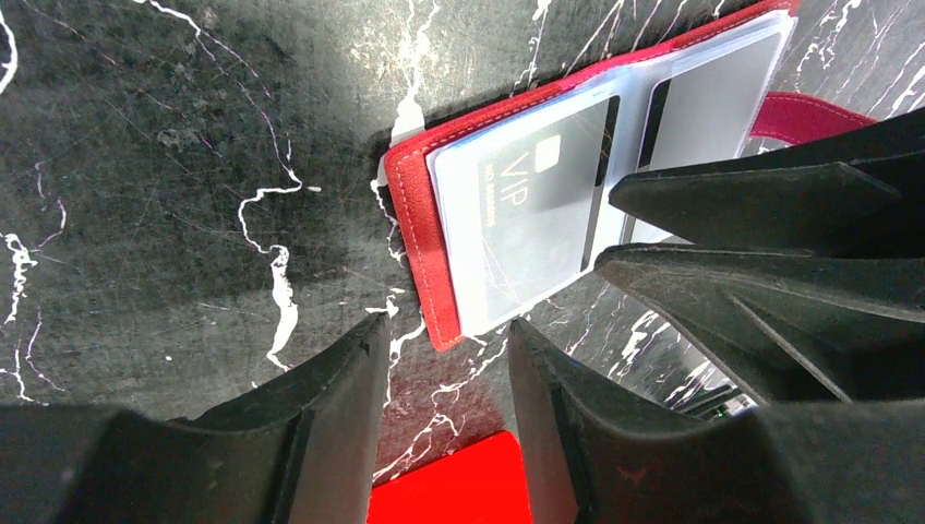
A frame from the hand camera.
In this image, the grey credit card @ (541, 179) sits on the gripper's right.
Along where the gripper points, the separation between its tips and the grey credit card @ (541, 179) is 38mm.
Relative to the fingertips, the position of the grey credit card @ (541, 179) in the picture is higher.
